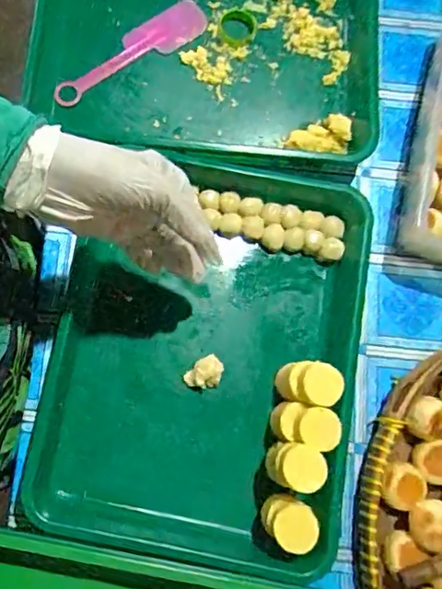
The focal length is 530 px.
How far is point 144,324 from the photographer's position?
52.4cm

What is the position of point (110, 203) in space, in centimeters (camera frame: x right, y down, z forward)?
(-7.7, -6.2, 35.4)

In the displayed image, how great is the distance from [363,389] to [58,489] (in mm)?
304

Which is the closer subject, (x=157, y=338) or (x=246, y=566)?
(x=246, y=566)

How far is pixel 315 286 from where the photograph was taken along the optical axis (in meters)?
0.551

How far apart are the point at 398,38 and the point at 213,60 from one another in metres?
0.215

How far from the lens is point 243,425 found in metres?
0.527

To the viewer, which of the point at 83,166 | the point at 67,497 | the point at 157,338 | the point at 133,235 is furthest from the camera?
the point at 157,338

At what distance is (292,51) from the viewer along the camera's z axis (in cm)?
59.1

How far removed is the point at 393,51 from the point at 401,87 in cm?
5.0

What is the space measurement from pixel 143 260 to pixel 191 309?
0.101m

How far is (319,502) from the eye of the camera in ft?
1.607

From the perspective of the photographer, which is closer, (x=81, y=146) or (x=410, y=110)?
(x=81, y=146)

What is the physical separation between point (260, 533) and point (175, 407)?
132 mm

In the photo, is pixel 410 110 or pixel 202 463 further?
pixel 410 110

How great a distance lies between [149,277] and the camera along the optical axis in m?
0.524

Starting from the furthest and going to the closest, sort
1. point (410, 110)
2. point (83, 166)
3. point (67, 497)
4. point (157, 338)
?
point (410, 110)
point (157, 338)
point (67, 497)
point (83, 166)

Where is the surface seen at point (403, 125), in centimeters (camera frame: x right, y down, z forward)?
(18.9, -18.0, 59.2)

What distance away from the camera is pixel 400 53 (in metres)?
0.621

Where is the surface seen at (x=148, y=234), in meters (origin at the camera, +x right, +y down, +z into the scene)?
(-0.061, -0.050, 0.429)

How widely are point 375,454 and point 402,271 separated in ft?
0.606

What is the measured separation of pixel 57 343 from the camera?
1.632ft

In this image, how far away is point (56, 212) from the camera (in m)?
0.351
